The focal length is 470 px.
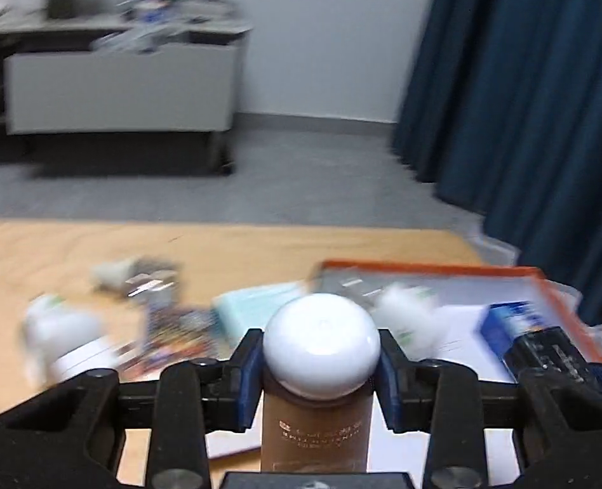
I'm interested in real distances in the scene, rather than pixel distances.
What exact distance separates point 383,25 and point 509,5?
0.546 metres

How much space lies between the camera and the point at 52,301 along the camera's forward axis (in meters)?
0.312

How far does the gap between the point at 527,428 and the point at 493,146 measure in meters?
1.480

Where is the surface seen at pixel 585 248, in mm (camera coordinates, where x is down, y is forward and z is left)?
(16, 1126, -773)

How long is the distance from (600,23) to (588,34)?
0.176 feet

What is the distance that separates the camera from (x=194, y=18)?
48.29 inches

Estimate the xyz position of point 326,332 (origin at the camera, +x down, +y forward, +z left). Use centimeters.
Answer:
(2.1, 11.4, -0.6)

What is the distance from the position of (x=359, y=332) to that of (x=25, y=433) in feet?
0.261

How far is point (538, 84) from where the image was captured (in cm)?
114.1

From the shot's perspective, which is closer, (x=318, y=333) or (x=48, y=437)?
(x=48, y=437)

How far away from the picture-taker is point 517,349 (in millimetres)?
194

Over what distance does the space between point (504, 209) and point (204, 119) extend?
89.7 centimetres

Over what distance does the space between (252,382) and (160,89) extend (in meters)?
1.150

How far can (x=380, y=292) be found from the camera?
14.28 inches

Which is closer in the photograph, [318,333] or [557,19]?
[318,333]

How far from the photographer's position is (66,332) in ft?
0.930

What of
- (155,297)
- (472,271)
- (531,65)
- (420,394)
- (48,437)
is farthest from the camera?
(531,65)

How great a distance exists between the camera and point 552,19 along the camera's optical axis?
3.527 feet

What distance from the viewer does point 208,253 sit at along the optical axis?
1.514 feet

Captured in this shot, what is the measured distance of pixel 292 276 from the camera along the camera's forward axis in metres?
0.454

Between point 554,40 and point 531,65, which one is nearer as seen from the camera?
point 554,40

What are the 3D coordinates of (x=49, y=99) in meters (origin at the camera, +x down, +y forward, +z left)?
(-0.359, 1.031, 0.635)

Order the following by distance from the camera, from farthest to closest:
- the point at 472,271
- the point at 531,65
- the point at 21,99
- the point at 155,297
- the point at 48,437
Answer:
the point at 531,65, the point at 21,99, the point at 472,271, the point at 155,297, the point at 48,437
